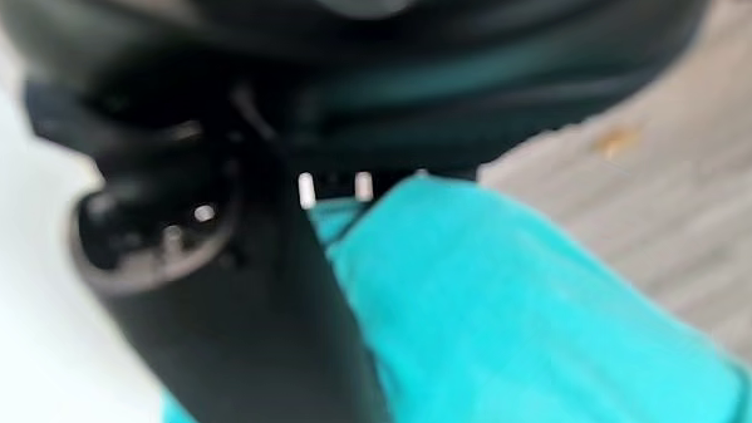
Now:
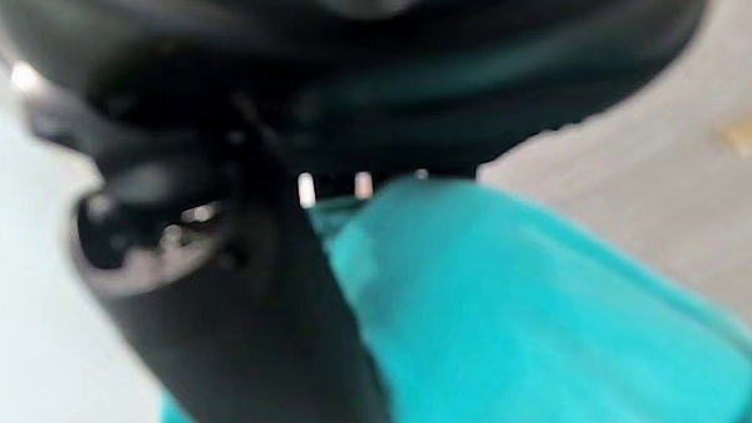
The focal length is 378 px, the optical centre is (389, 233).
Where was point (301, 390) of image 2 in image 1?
on the gripper
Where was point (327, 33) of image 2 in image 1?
on the gripper
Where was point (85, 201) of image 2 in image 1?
on the gripper
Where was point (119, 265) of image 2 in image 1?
on the gripper
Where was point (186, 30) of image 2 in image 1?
on the gripper
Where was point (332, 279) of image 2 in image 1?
on the gripper
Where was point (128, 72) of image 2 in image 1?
on the gripper
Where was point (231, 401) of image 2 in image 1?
on the gripper
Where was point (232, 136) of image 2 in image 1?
on the gripper
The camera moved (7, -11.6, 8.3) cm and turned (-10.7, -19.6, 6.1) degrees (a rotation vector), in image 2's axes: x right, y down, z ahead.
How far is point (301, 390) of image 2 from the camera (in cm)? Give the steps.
Match in image 1: it moves with the camera, so can't triangulate
Depth by eye ≈ 6.8 cm
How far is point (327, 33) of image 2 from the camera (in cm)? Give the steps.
Match in image 1: it moves with the camera, so can't triangulate
Depth by eye ≈ 4.5 cm
